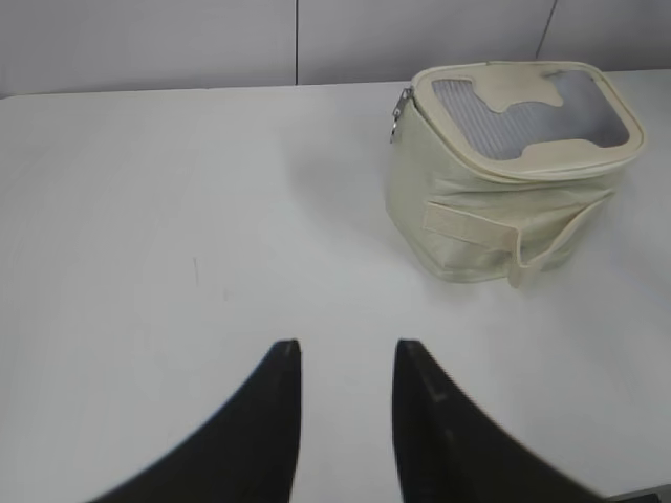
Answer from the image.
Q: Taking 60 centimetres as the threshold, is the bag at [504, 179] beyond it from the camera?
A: no
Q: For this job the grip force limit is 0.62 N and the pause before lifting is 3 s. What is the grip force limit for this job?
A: 0.62 N
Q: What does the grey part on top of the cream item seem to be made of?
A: It looks like a mesh fabric.
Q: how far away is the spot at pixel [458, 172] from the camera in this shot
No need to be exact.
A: roughly 39 centimetres
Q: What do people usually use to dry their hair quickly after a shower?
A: A hair dryer
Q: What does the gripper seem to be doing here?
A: Approaching a small bag
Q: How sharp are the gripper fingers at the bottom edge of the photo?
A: They are dark and blurry, out of focus.
